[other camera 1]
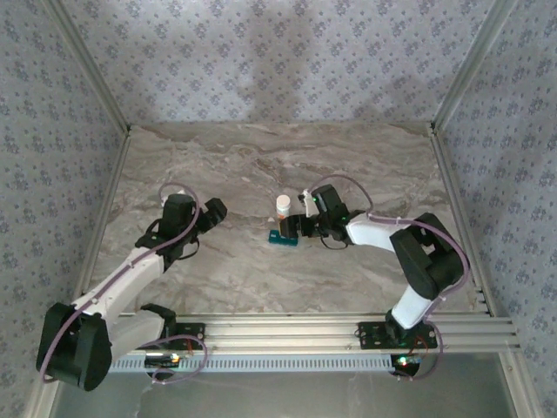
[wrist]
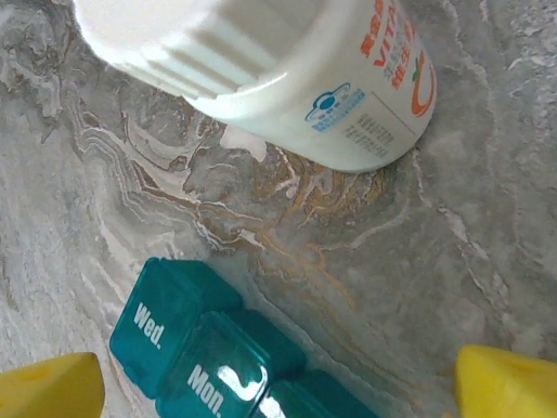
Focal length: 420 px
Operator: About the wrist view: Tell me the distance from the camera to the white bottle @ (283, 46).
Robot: 61 millimeters
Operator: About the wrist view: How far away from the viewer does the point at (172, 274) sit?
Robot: 132 millimeters
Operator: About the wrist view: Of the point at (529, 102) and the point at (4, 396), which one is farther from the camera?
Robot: the point at (529, 102)
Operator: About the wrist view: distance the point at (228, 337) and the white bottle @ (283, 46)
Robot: 84 millimeters
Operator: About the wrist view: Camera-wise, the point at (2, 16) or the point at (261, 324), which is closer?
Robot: the point at (261, 324)
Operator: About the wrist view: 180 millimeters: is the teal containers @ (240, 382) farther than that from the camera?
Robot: no
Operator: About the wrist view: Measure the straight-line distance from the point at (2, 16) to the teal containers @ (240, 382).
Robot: 280 millimeters
